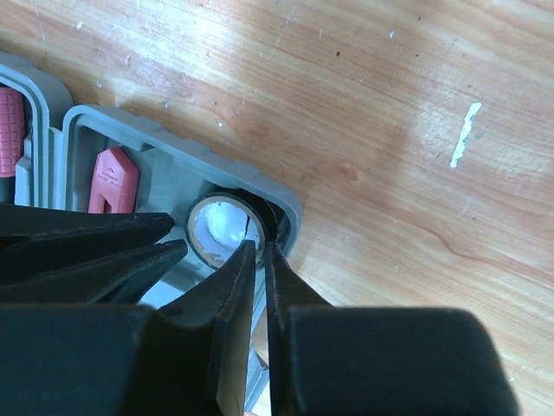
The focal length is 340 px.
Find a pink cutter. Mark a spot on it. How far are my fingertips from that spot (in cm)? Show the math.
Where the fingertips would meet: pixel (259, 250), depth: about 14.9 cm
Pink cutter: pixel (116, 173), depth: about 17.1 cm
Forward = object depth - fingertip depth = 17.1 - 14.9 = 2.2 cm
Right of the fingertips: about -7.4 cm
Down from the fingertips: about -3.6 cm
Straight-line distance = sqrt(forward^2 + right^2 + down^2) = sqrt(2.2^2 + (-7.4)^2 + (-3.6)^2) = 8.5 cm
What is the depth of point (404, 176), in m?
0.14
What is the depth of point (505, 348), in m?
0.16
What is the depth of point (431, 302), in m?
0.16
